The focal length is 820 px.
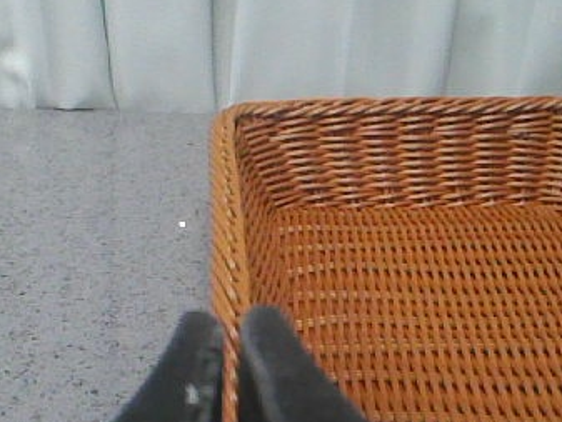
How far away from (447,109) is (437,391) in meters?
0.197

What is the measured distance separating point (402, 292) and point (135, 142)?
10.60 inches

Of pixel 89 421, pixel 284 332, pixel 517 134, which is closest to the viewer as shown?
pixel 284 332

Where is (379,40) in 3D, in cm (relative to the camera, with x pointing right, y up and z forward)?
(7.5, 13.0, 63.0)

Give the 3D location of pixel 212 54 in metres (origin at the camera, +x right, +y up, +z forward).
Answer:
(-0.053, 0.122, 0.631)

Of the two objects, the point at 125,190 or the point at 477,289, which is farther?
the point at 125,190

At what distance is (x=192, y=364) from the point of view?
9.3cm

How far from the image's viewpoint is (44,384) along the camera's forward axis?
343 mm

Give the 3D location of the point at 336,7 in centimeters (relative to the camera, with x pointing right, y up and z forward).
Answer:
(4.1, 15.3, 61.4)

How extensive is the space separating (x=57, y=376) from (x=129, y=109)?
1.114 feet

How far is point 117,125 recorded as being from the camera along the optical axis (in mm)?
622

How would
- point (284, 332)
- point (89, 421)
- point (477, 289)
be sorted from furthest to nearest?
1. point (477, 289)
2. point (89, 421)
3. point (284, 332)

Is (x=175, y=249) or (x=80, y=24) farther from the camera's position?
(x=80, y=24)

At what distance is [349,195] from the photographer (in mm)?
479

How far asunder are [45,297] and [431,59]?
370 millimetres

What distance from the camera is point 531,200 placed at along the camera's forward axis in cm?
49.1

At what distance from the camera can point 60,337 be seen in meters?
0.374

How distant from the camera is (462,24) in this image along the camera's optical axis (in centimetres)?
64.8

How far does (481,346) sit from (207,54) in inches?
13.80

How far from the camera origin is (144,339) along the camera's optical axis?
1.233 feet

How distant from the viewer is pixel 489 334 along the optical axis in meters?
0.371

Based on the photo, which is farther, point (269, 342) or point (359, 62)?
point (359, 62)

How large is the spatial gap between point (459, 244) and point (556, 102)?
0.366 feet
